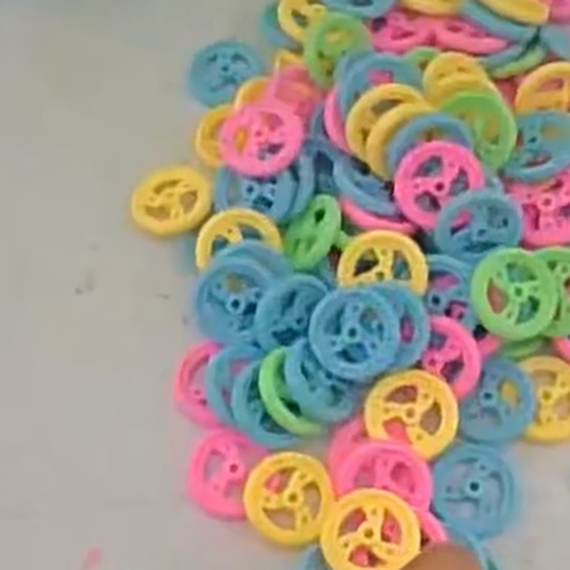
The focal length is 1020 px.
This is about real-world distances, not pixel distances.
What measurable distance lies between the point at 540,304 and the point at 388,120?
0.080 m

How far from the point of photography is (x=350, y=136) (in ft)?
1.150

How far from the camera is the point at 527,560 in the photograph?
1.052ft

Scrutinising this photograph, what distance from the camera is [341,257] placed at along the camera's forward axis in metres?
0.344

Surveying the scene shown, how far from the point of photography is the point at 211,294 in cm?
34.5

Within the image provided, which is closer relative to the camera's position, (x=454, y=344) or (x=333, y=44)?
(x=454, y=344)

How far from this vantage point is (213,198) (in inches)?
14.46

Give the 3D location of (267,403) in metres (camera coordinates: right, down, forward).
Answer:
(-0.005, 0.038, 0.327)

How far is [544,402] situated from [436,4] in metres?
0.161

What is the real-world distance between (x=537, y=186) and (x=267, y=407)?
0.123 metres

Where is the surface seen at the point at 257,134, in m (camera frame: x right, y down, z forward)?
(-0.010, -0.053, 0.362)

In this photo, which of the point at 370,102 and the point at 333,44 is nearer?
the point at 370,102

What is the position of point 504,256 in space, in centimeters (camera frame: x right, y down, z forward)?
(7.1, -0.9, 33.1)

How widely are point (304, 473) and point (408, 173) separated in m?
0.107

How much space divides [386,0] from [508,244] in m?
0.114

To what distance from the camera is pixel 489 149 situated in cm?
35.7

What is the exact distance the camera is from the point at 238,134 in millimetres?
365

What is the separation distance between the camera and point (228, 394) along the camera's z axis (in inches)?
13.02

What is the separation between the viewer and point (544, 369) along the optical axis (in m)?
0.344

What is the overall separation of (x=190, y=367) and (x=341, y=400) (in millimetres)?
52
